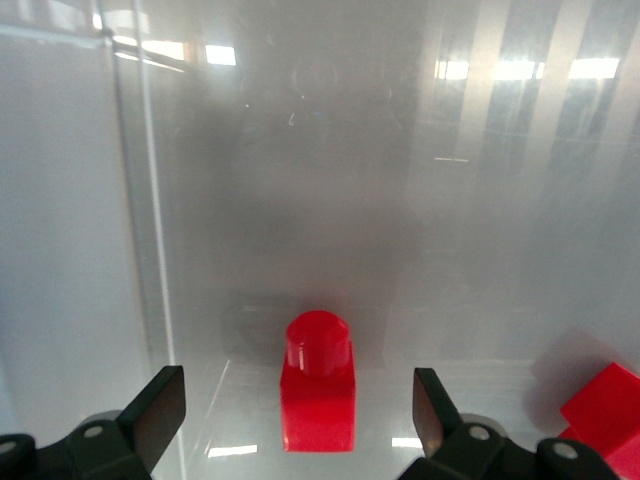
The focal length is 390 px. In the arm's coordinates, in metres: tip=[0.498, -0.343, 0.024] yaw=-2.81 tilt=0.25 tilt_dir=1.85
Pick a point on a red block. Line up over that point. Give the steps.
Red block: at (317, 385)
Spot straight below the gripper: (298, 390)
Gap right in the picture ~ 0.008 m
Gap up in the picture ~ 0.008 m
Picture right, in the arm's axes = (cos(yaw), sin(yaw)) = (cos(-2.81), sin(-2.81)) = (-0.946, -0.326)
Picture up, in the arm's axes = (-sin(yaw), cos(yaw)) = (0.326, -0.946)
Move = gap right * picture right + gap up * picture up = 0.008 * (-0.946, -0.326) + 0.008 * (0.326, -0.946) = (-0.005, -0.010) m
Target = tip + move = (0.498, -0.343) + (-0.005, -0.010) = (0.493, -0.353) m
Length of the move = sqrt((-0.005)**2 + (-0.010)**2) = 0.011 m
Lined up before moving (within 0.02 m)? 0.011 < 0.02, so yes
